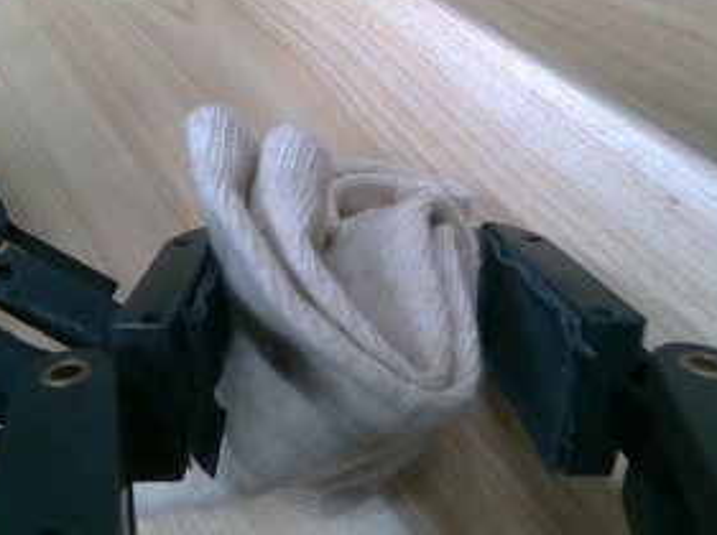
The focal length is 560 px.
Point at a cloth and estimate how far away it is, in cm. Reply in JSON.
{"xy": [345, 245], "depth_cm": 8.4}
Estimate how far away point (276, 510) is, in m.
0.108
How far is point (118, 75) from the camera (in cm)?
18.0
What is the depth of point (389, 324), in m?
0.077
